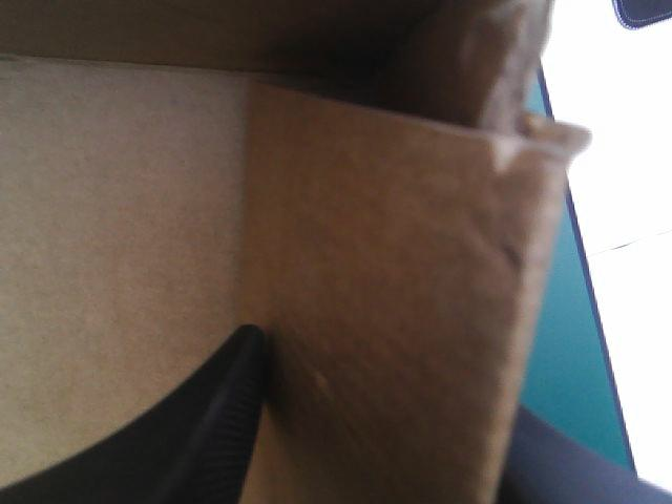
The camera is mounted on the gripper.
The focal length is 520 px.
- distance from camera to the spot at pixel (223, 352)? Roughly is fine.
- 10 centimetres.
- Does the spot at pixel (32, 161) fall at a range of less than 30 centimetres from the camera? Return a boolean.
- True
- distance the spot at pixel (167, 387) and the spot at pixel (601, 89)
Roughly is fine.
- 26 centimetres.
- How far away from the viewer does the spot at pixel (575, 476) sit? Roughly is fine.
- 7 centimetres.
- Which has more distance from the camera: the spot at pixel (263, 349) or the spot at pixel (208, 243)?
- The spot at pixel (208, 243).
